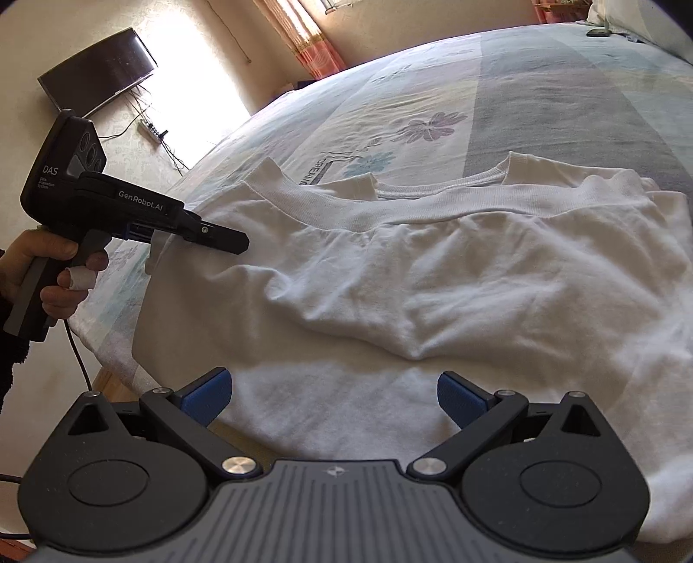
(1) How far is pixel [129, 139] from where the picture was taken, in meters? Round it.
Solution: 1.45 meters
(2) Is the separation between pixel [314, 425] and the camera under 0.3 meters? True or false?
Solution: True
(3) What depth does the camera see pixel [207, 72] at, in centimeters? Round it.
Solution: 181 centimeters
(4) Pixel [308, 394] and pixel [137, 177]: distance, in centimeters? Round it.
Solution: 191 centimeters
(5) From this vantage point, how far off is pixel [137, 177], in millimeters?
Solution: 1536 millimeters
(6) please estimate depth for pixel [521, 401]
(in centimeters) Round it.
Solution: 8 centimeters
